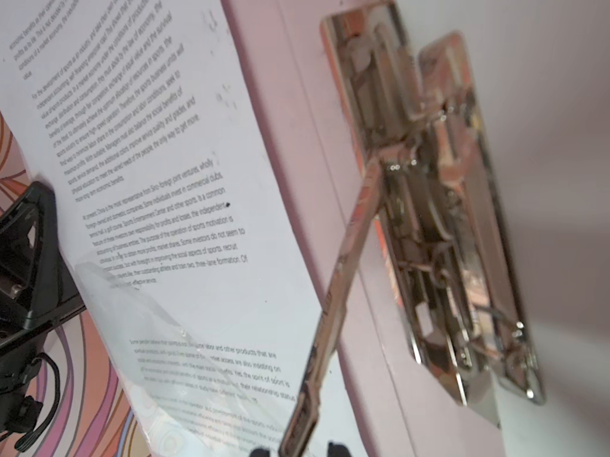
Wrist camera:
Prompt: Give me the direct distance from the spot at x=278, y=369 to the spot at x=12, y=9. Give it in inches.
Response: 8.8 inches

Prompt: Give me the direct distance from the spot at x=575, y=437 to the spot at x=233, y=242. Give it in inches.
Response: 4.8 inches

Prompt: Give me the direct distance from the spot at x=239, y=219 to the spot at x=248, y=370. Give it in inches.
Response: 2.9 inches

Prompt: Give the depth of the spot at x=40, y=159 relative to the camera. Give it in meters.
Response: 0.243 meters

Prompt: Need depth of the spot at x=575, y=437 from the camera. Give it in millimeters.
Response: 77 millimeters

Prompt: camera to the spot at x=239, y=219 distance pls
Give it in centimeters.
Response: 15.2 centimeters

